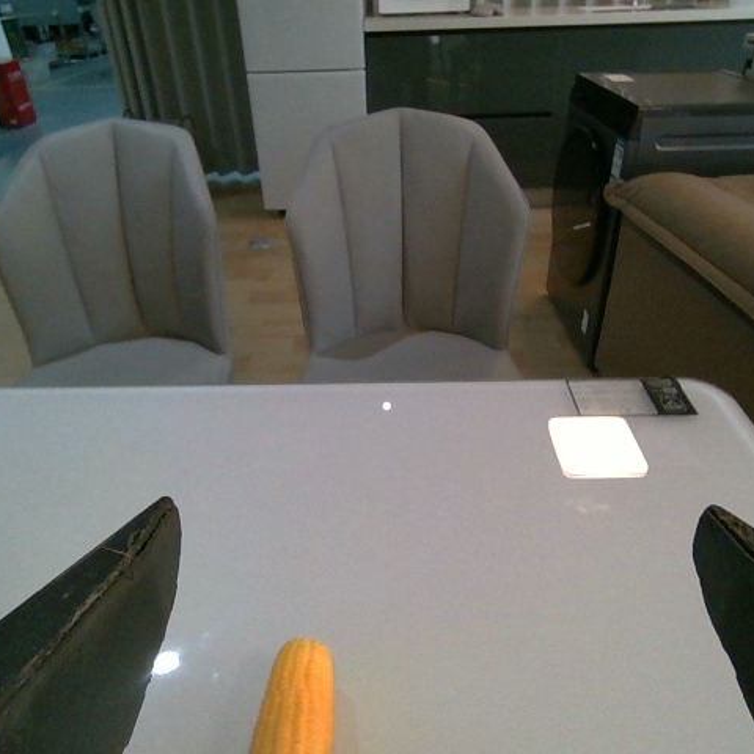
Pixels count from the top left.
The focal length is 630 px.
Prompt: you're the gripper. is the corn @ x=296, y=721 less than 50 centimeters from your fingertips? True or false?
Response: true

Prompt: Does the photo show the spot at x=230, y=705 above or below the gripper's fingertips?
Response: below

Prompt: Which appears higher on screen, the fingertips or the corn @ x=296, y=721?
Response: the fingertips

